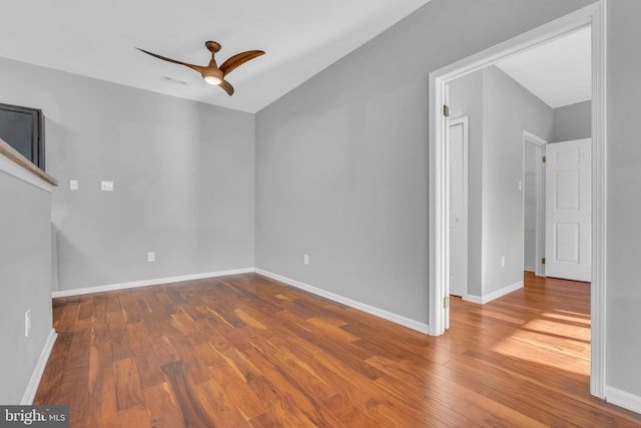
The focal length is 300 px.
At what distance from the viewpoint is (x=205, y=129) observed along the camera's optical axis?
439 centimetres

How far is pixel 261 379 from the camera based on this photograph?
1.70m

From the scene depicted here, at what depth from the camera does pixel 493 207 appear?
3369 millimetres

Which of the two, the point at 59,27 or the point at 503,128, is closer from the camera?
the point at 59,27

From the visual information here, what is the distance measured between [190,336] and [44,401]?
0.89 metres

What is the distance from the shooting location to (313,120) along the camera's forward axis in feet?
11.7

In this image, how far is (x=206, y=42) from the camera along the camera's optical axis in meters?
2.79

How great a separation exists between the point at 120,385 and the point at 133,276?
101 inches

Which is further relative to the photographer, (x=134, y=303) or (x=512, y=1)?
(x=134, y=303)

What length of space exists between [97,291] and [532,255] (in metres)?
6.39

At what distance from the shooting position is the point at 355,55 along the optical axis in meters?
3.00

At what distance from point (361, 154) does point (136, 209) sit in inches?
117

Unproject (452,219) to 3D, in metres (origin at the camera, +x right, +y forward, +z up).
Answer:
(1.55, 3.49, -0.06)

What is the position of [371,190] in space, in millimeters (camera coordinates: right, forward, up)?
(486, 2852, 222)

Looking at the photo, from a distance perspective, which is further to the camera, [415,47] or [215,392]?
[415,47]

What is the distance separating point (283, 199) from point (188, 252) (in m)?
1.57

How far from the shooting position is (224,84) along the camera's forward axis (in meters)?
2.99

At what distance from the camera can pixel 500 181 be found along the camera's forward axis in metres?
3.47

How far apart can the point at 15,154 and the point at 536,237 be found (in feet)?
19.2

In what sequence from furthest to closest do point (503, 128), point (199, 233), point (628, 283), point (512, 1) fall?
1. point (199, 233)
2. point (503, 128)
3. point (512, 1)
4. point (628, 283)

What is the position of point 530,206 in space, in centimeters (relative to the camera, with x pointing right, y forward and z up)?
(357, 505, 12)

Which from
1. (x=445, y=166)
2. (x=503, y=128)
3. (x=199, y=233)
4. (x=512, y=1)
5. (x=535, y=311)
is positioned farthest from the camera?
(x=199, y=233)

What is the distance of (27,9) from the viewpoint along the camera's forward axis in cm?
236
